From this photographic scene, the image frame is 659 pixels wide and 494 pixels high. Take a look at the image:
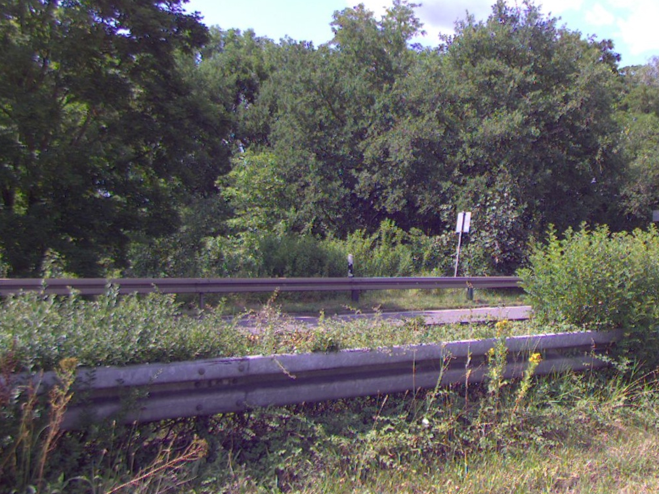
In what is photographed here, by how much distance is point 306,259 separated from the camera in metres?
18.4

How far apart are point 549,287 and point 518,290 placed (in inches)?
17.9

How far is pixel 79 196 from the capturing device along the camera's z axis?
16263 mm

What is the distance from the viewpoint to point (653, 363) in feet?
16.2

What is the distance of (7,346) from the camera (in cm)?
318

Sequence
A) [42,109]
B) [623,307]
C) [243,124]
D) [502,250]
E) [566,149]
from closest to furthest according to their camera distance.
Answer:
[623,307], [42,109], [502,250], [566,149], [243,124]

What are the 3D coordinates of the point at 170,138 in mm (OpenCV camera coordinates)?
(-3725, -2497, 15884)

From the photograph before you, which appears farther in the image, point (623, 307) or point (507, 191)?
point (507, 191)

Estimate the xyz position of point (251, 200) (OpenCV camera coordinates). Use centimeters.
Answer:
(-356, -209, 3059)

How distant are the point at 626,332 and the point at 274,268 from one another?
13613 mm

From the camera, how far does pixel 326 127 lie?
112ft

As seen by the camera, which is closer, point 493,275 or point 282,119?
point 493,275

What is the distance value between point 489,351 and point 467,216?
17.5 metres

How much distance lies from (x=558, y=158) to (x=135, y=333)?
21588 millimetres

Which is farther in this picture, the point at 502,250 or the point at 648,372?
the point at 502,250

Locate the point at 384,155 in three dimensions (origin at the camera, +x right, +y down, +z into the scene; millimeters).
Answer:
(1978, -3137, 22890)

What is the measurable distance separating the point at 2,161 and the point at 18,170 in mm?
641

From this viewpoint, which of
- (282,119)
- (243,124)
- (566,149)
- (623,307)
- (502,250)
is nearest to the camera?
(623,307)

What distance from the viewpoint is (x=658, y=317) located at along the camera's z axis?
500 centimetres

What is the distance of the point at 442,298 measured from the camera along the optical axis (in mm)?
17648

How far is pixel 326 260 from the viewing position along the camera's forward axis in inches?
723

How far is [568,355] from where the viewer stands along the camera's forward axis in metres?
4.76

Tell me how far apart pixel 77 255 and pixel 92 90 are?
3702 mm
